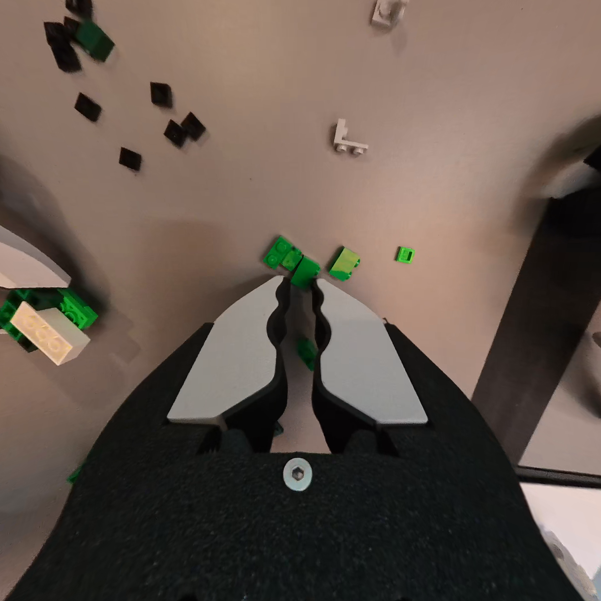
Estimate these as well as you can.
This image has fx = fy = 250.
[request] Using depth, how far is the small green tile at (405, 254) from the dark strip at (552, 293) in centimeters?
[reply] 8.6
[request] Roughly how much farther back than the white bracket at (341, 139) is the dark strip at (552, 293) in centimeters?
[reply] 2.5
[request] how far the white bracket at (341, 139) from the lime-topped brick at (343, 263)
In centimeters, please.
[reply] 5.7
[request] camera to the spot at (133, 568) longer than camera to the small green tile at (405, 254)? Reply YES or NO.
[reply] NO
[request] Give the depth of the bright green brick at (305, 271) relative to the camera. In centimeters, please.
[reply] 13.8
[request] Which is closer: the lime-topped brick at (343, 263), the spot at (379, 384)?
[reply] spot at (379, 384)
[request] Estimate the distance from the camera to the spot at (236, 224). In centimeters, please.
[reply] 13.8
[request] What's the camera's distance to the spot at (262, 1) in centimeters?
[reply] 10.8
